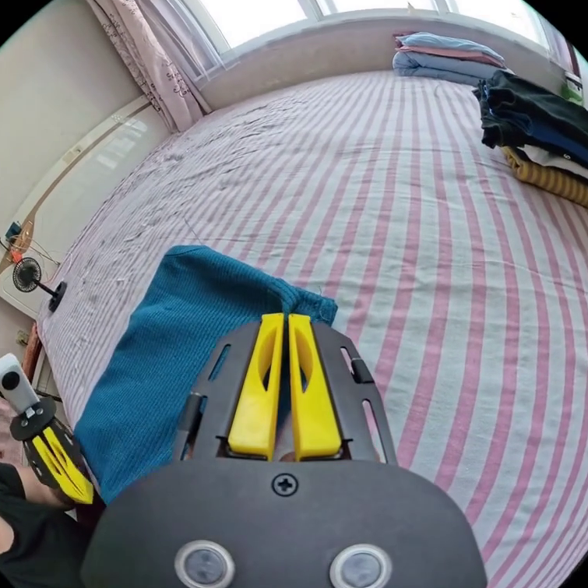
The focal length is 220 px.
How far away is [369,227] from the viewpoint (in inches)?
12.68

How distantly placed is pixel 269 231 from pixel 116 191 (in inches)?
85.27

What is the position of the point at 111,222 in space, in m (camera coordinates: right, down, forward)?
(-1.166, -0.496, 1.084)

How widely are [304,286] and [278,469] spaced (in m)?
0.267

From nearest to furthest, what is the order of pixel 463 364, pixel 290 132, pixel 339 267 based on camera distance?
pixel 463 364
pixel 339 267
pixel 290 132

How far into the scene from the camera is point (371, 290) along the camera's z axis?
268 mm

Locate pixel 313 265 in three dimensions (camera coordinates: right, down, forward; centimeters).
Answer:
(2.9, -4.2, 32.2)

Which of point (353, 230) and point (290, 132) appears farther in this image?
point (290, 132)

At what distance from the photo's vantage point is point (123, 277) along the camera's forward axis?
59.3 centimetres

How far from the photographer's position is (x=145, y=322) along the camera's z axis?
0.320 m

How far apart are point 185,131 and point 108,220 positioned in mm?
1341

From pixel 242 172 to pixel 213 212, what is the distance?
0.179 meters

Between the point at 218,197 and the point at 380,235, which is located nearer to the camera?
the point at 380,235

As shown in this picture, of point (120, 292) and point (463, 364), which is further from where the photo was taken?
point (120, 292)

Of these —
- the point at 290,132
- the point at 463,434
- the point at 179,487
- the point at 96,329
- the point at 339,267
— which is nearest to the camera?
the point at 179,487

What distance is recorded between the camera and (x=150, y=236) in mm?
664

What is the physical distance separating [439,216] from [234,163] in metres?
0.671

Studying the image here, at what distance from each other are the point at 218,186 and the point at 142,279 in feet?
1.185

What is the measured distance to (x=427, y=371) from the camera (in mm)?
194

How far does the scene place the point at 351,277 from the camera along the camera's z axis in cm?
28.7

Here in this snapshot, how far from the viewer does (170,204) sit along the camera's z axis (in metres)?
0.746

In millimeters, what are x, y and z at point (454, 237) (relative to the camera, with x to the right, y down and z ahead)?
(228, -86, 261)

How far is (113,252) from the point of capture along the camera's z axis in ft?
2.555
